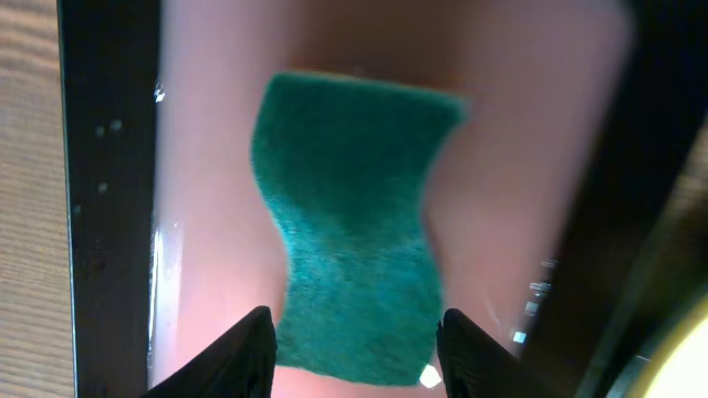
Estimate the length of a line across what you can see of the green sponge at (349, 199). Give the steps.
Real size: about 11.2 cm
Endpoints: (330, 375), (362, 81)
Apparent size = sqrt((362 - 330)^2 + (375 - 81)^2) = 296 px
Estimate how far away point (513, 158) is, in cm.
14.2
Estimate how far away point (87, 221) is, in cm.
12.8
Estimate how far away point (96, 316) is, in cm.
14.3
